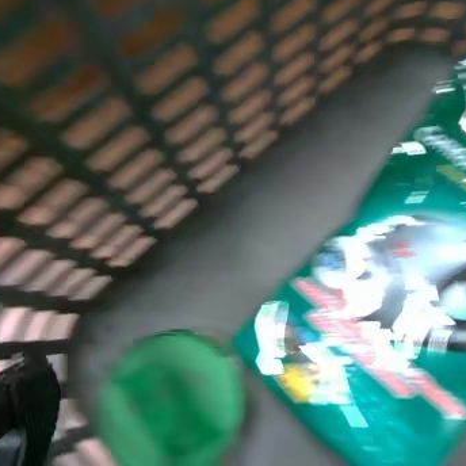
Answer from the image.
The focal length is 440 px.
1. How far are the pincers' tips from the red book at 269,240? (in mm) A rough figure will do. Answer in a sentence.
I can't spot any red book.
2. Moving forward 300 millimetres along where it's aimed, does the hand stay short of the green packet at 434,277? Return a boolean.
false
